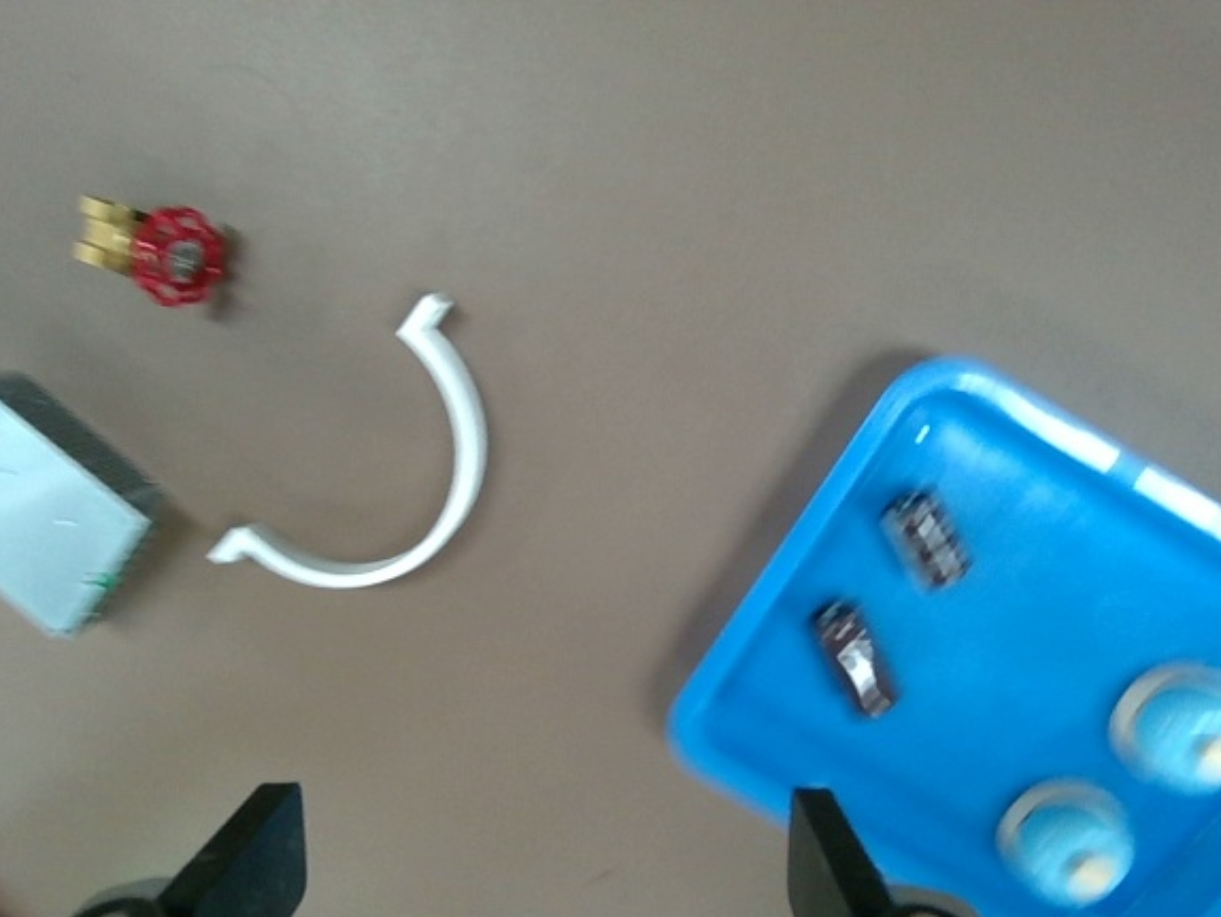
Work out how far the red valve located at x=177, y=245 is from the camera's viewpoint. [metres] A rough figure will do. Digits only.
0.41
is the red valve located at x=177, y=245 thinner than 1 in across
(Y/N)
N
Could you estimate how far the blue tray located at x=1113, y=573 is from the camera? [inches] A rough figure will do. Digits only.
17
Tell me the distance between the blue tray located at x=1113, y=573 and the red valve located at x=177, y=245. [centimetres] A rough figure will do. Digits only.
52
